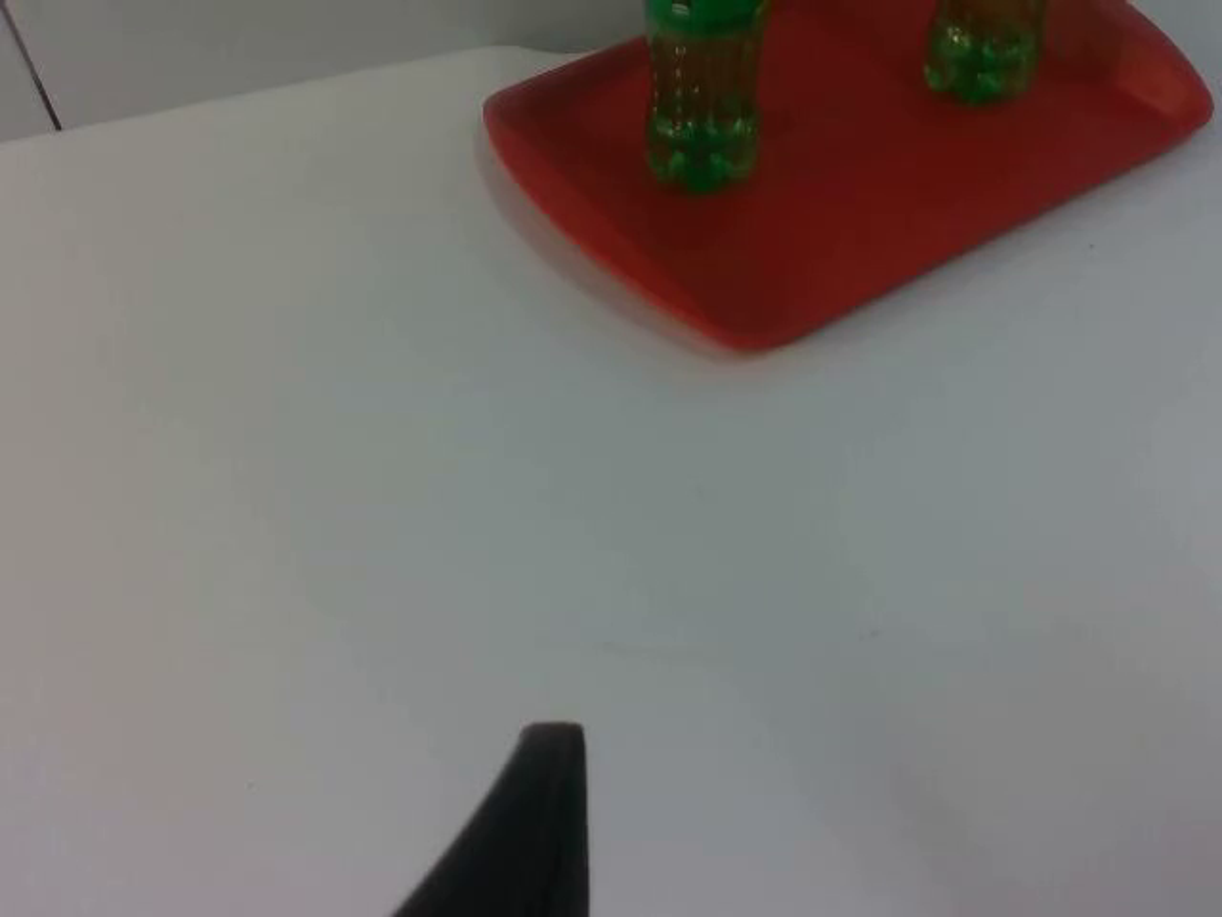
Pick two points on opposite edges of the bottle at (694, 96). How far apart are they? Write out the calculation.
Physical size ≈ 5.3 cm
Endpoints: (652, 96), (755, 96)
Apparent size = 755 − 652 = 103 px
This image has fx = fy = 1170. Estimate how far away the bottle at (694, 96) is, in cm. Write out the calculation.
Distance from the camera = focal length × physical size ÷ apparent size = 1170 × 5.3 ÷ 103 = 60.2 cm
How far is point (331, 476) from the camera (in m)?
0.52
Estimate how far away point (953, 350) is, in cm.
56.4
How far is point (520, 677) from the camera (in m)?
0.45
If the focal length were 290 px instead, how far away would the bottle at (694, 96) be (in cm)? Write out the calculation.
Distance from the camera = focal length × physical size ÷ apparent size = 290 × 5.3 ÷ 103 = 14.9 cm
